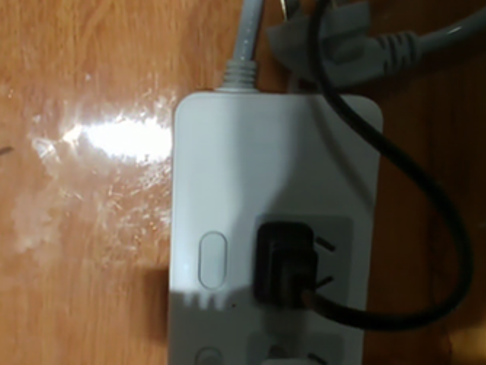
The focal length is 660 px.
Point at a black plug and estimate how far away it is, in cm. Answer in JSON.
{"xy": [284, 258], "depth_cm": 21.4}
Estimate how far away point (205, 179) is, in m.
0.221
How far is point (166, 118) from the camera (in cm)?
25.0
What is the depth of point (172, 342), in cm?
23.3
